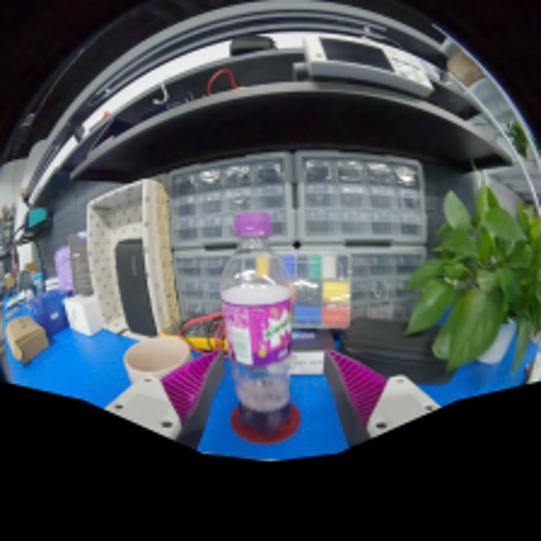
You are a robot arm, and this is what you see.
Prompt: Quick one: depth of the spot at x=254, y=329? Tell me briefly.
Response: 6.1 inches, roughly.

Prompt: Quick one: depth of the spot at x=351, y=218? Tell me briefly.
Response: 14.7 inches, roughly.

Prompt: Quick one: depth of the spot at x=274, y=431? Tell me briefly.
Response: 7.4 inches, roughly.

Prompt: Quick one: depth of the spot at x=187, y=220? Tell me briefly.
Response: 16.6 inches, roughly.

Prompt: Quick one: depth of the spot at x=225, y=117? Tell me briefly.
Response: 11.5 inches, roughly.

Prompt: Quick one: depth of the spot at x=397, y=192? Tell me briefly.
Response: 13.5 inches, roughly.

